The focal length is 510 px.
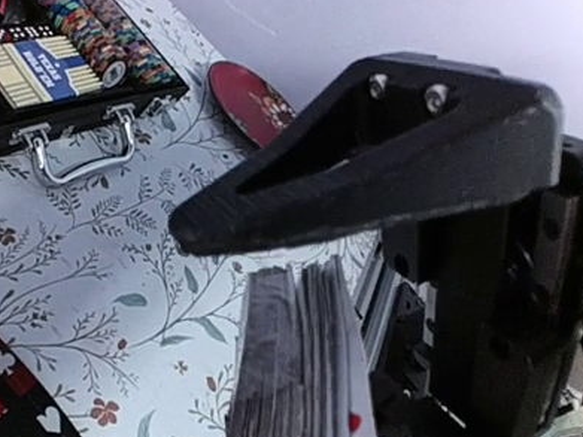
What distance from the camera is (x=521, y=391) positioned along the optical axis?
0.405ft

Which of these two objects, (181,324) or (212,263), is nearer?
(181,324)

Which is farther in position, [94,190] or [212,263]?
[212,263]

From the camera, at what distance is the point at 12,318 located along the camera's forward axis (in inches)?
9.80

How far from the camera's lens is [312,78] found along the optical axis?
0.690m

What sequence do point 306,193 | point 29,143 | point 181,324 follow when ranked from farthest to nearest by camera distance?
1. point 181,324
2. point 29,143
3. point 306,193

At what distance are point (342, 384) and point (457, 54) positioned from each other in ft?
2.016

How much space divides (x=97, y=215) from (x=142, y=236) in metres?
0.038

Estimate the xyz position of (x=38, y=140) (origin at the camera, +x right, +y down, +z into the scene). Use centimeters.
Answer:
(-16.4, -5.3, 30.2)

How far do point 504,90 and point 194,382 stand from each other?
0.917 ft

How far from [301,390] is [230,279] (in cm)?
31.4

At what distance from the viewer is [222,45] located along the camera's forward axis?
708 millimetres

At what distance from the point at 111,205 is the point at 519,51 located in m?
0.529

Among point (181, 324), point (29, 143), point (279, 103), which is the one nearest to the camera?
point (29, 143)

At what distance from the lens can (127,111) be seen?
387mm

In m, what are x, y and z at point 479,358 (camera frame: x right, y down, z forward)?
(0.054, 0.039, 0.133)

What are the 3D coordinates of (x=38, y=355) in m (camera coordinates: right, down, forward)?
(-0.139, 0.074, 0.248)

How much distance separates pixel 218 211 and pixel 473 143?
52 mm

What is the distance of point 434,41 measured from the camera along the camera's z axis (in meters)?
0.621

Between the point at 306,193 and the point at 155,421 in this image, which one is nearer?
the point at 306,193

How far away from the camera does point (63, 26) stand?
38.5 cm

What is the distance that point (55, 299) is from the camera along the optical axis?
0.908ft

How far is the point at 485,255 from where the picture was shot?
0.407 ft
